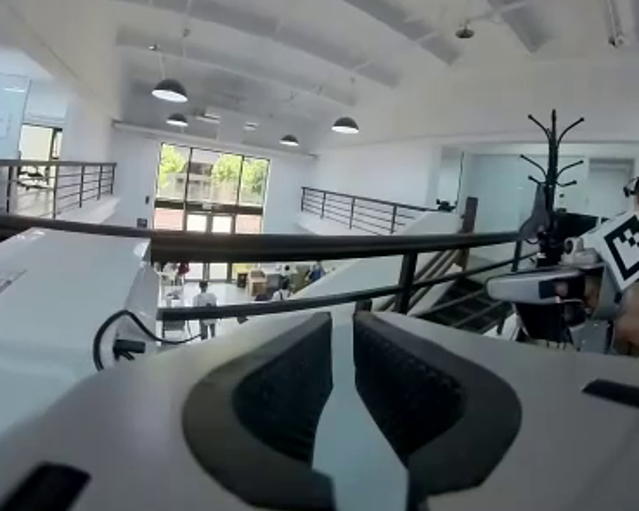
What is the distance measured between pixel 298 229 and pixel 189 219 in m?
2.873

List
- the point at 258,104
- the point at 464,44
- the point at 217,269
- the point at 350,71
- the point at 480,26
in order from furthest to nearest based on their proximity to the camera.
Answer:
the point at 217,269 > the point at 258,104 > the point at 350,71 > the point at 464,44 > the point at 480,26

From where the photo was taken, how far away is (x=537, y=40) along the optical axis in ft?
6.941

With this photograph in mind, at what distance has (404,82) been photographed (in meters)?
4.507

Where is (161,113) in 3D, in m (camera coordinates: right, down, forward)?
(-4.086, -3.343, 5.423)

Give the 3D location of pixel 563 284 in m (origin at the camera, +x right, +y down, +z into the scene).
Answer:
(0.250, 0.046, 0.216)

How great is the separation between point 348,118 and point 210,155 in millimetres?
3942

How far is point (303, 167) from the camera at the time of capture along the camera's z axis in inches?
260.15

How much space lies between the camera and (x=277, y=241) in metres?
0.769

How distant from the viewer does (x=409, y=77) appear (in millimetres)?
4325

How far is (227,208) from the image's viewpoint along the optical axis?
665.4 cm

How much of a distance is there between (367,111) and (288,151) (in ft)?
7.668

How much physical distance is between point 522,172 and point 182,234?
5.903 m

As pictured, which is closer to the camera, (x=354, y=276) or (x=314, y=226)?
(x=354, y=276)

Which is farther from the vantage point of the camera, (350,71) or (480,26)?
(350,71)

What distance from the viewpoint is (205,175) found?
6.321 m

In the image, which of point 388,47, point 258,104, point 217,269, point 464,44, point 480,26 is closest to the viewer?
point 480,26

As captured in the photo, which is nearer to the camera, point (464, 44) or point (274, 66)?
point (464, 44)

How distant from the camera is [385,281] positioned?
9.741ft

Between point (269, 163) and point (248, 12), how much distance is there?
12.629 ft

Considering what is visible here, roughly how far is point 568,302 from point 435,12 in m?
4.023

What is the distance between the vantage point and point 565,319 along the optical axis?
23.0cm

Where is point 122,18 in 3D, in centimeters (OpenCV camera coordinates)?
(-349.5, -366.6, 264.3)
